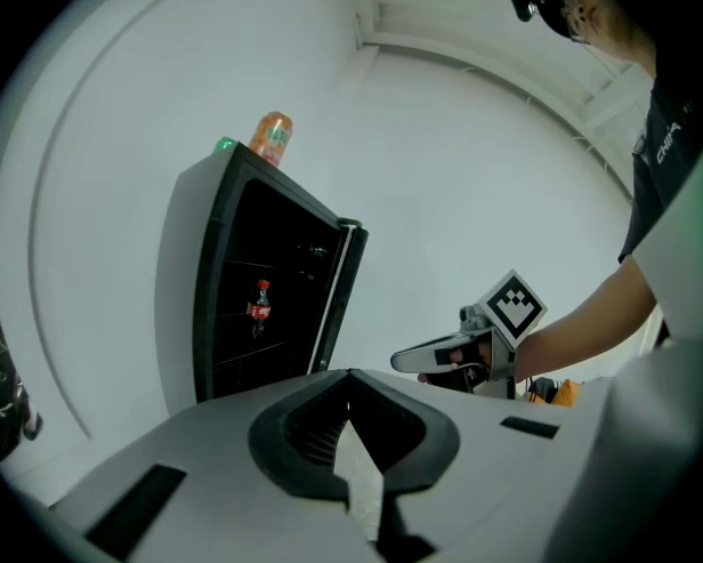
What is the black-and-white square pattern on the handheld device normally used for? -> Visual tracking by a camera
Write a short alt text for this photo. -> Gripper-mounted camera view of a white-walled room with an open cabinet and a person's arm.
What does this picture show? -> A wide-angle view over a gripper shows a dark open cabinet with a drink inside, and a person on the right holding a device with a black-and-white marker.
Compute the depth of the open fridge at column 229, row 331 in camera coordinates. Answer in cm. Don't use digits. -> Fifty-four centimetres.
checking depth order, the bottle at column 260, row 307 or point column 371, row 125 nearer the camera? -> The bottle at column 260, row 307.
